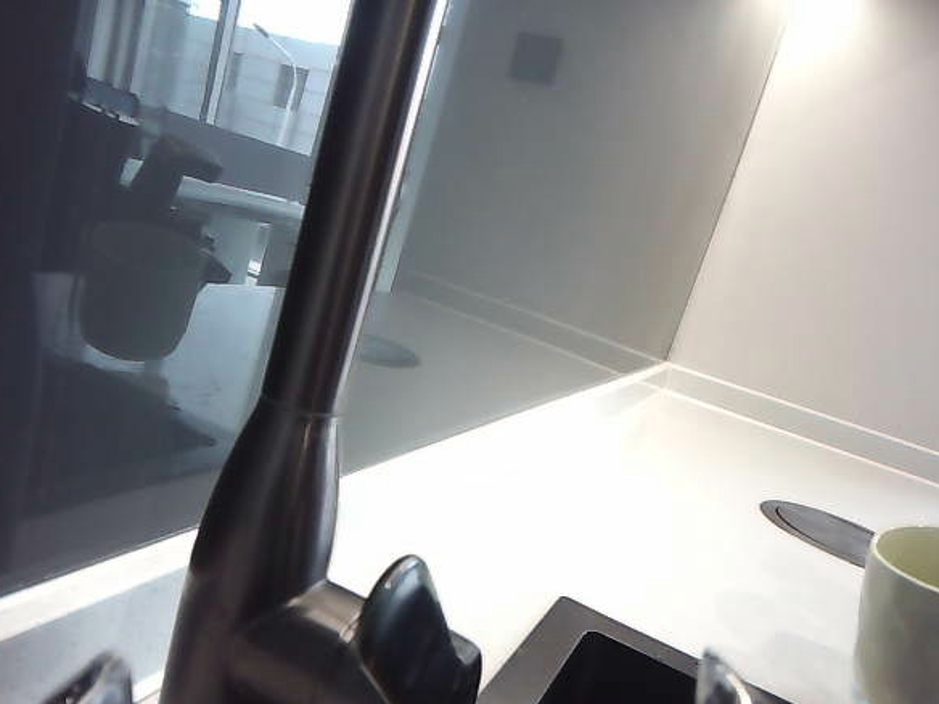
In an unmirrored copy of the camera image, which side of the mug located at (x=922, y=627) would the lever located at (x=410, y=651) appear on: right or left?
left
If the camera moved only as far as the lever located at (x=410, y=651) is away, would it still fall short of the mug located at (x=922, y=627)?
yes
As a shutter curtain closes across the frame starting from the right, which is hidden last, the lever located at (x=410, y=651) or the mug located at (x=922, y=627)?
the lever
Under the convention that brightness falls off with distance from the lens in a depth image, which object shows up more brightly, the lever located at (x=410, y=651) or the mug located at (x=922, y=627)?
the lever
